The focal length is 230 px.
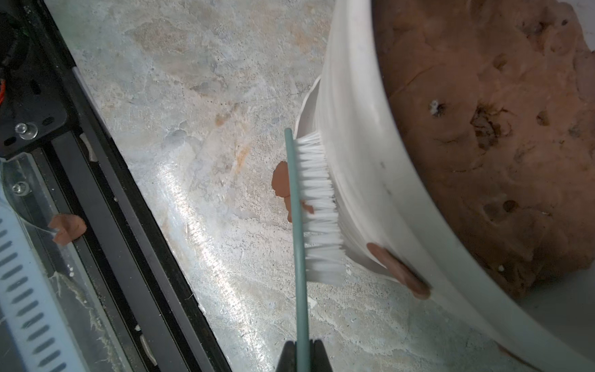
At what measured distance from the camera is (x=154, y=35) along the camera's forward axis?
21.1 centimetres

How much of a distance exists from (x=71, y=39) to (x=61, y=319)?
0.775ft

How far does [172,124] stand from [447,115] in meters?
0.217

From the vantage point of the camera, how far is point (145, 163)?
8.35 inches

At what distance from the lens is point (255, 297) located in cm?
21.8

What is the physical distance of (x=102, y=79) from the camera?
0.210 metres

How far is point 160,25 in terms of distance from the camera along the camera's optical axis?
8.32 inches

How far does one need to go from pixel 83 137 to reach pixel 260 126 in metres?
0.163

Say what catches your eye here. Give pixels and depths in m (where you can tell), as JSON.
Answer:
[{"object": "brush", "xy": [317, 207]}, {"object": "single chip", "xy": [68, 227], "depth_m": 0.206}]

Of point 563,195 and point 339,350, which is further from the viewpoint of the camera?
point 339,350

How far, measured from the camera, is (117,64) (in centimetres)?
21.0

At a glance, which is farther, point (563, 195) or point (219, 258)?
point (219, 258)

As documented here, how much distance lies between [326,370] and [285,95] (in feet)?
0.659

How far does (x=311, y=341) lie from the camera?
0.264ft

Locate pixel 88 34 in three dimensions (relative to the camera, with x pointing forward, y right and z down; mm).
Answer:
(208, -195, -132)

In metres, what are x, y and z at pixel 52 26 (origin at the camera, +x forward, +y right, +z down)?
(0.206, -0.226, -0.137)

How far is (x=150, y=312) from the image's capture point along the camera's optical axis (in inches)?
8.20

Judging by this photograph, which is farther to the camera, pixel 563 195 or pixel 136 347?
pixel 136 347
